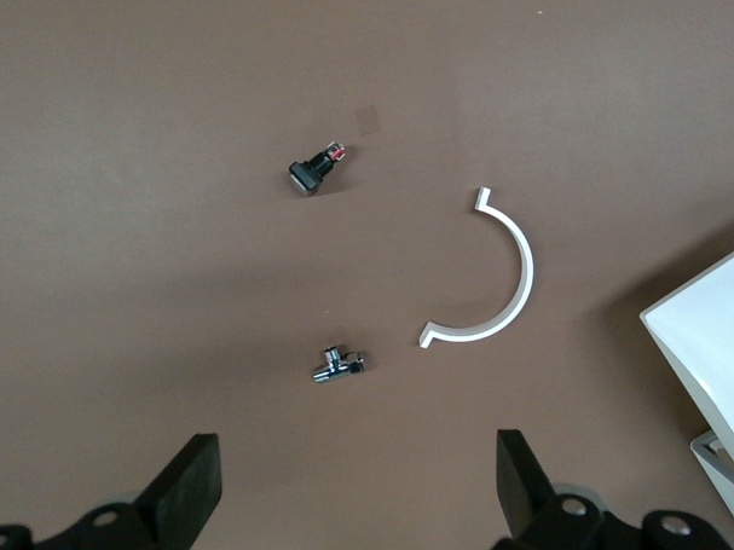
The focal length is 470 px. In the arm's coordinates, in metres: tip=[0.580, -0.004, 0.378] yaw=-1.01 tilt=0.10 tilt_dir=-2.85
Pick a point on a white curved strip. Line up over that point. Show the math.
White curved strip: at (433, 331)
Spot straight below the gripper: (390, 258)
Offset right in the picture ≈ 0.049 m
Offset up in the picture ≈ -0.082 m
Picture right, in the arm's axes = (cos(yaw), sin(yaw)) = (cos(-1.01), sin(-1.01)) = (0.532, -0.847)
Picture up, in the arm's axes = (-sin(yaw), cos(yaw)) = (0.847, 0.532)
Move = offset right · picture right + offset up · picture up = 0.049 · (0.532, -0.847) + (-0.082) · (0.847, 0.532) = (-0.043, -0.085) m
Target = tip + move = (0.580, -0.004) + (-0.043, -0.085) = (0.537, -0.089) m
Length of the move = √((-0.043)² + (-0.085)²) = 0.095 m
Lined up to begin with (within 0.02 m)? 0.095 ≥ 0.02, so no
